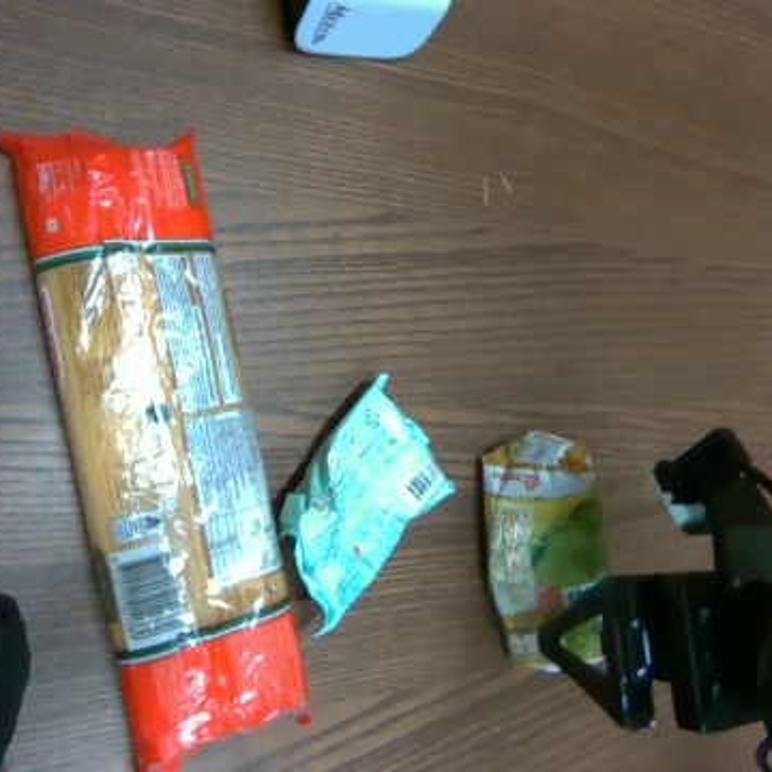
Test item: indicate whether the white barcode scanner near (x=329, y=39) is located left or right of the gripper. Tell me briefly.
I'd say left.

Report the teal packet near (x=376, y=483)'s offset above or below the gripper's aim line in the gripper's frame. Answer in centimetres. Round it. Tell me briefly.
It's 14 cm down.

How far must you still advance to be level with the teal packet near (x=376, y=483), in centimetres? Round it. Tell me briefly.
24 cm ahead.

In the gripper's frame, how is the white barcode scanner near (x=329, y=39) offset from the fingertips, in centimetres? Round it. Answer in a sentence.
It's 3 cm to the left, 8 cm up and 38 cm forward.

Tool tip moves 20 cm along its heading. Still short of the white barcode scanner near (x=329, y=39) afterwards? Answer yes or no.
Yes

